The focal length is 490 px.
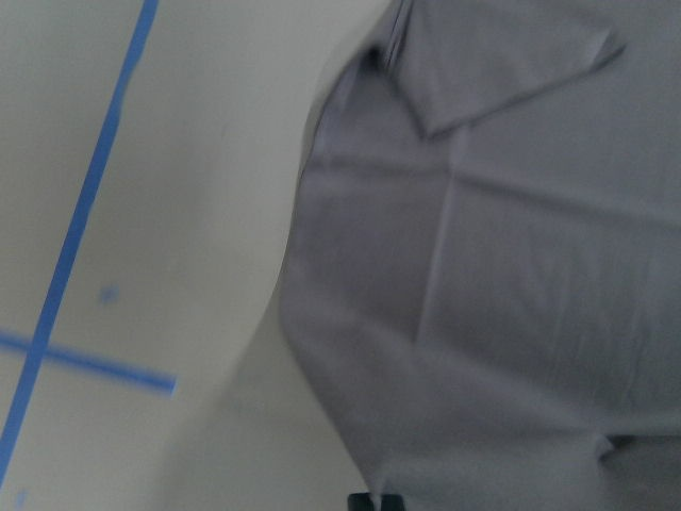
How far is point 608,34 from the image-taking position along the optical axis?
14.62 inches

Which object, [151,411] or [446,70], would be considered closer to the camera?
[151,411]

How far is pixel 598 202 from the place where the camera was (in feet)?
1.207

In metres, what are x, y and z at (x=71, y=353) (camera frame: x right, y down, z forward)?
(-0.180, 0.064, 0.330)

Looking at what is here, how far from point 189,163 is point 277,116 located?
2.70 inches

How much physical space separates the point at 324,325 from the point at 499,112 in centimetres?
20.2

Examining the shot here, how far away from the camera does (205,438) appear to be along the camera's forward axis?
1.114 ft

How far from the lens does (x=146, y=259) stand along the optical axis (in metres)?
0.336

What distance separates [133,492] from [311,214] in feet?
0.736

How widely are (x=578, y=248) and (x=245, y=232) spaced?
0.795 ft

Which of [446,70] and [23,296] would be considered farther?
[446,70]

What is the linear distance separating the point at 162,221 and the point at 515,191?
0.252 metres

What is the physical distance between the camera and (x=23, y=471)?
0.327 meters

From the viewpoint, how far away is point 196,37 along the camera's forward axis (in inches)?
13.41

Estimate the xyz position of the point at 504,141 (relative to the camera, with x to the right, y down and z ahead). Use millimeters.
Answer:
(121, -86, 365)

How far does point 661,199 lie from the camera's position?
37.4cm

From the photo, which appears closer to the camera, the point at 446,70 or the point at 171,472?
the point at 171,472

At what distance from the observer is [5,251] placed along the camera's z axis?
32.5cm

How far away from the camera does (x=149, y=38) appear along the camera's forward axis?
1.106 ft

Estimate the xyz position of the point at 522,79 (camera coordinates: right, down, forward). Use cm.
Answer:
(13.5, -13.2, 36.6)
